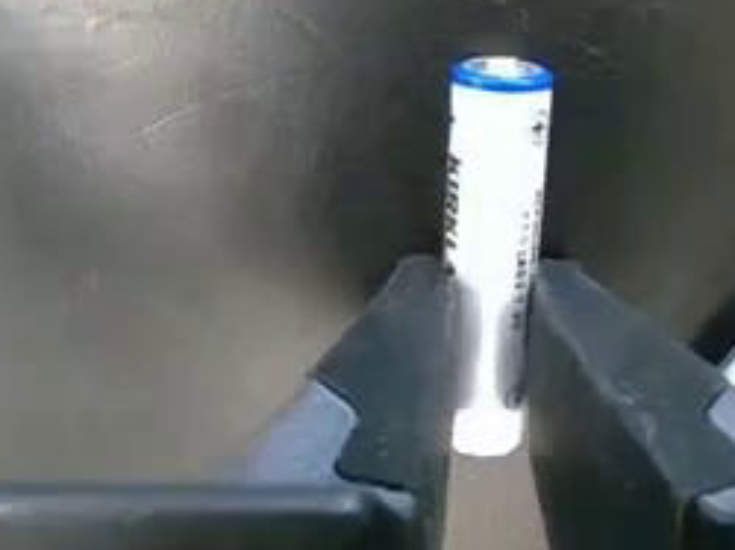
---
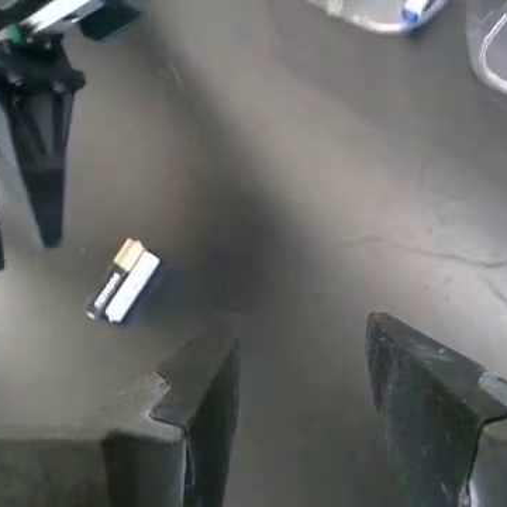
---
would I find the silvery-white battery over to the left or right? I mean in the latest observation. Left
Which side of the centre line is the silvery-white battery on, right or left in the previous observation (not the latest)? Right
